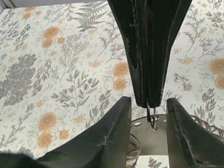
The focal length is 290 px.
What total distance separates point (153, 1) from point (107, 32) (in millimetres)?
610

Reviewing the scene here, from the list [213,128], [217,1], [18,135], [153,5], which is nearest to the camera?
[153,5]

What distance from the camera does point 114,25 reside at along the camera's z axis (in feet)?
2.34

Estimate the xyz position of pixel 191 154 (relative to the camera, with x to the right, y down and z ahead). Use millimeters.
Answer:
(21, 19, 76)

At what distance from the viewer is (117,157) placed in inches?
3.88

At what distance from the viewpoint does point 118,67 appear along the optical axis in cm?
62.1

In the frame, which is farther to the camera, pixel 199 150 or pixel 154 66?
pixel 154 66

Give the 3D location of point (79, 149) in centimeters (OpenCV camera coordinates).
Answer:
(-0.9, 1.8, 8.5)

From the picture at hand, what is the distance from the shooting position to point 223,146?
8.4cm

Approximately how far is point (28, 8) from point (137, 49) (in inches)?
33.33

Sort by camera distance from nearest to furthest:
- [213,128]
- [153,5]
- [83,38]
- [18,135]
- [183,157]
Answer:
[183,157] → [153,5] → [213,128] → [18,135] → [83,38]

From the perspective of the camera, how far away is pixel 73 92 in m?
0.62

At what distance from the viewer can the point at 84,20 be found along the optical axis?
0.77 metres

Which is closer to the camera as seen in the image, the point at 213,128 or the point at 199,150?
the point at 199,150

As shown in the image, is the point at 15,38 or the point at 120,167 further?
the point at 15,38

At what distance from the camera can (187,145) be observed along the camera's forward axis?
8.5 cm

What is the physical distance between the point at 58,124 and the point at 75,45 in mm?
215

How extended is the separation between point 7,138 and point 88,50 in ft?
0.83

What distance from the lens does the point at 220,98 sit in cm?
49.2

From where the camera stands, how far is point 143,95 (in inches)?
5.23

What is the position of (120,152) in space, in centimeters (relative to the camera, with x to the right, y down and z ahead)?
(0.3, 2.4, 10.5)

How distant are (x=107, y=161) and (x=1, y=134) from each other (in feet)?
1.92

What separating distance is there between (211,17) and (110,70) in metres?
0.26
